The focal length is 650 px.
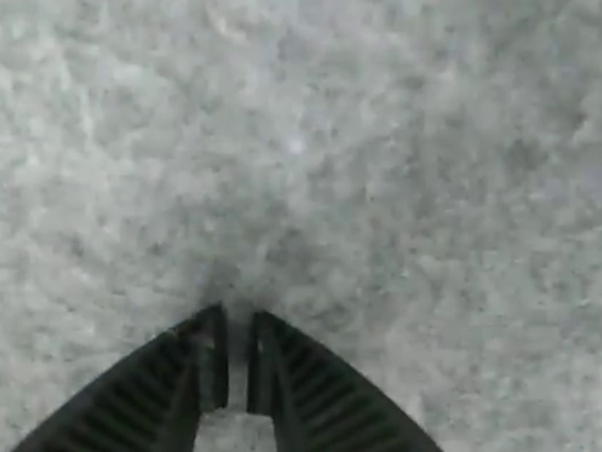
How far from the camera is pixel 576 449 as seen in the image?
0.137m

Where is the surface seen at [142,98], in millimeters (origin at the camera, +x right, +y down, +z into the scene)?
(-26, -20, 104)

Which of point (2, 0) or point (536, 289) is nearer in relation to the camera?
point (2, 0)

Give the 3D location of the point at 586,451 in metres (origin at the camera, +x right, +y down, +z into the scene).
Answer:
(0.057, 0.045, 0.137)

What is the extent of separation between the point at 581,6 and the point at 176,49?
64 mm

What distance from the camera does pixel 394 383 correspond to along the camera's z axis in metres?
0.127

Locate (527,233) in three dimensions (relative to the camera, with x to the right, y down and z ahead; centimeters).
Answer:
(4.0, 0.1, 12.0)

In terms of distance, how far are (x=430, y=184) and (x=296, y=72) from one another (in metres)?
0.030

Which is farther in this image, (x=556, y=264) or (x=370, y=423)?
(x=556, y=264)

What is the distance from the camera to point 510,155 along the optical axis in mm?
115

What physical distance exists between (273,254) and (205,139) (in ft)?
0.078

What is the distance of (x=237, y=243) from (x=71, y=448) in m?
0.043

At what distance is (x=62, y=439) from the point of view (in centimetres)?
8.8

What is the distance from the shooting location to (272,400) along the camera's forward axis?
109mm

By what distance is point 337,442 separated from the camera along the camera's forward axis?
0.306 ft

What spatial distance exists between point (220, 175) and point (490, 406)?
7.0cm

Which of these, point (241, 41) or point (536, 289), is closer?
point (241, 41)

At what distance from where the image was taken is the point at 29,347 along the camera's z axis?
115 mm

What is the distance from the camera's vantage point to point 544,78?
11.1 centimetres

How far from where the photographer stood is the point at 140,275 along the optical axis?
0.372 feet
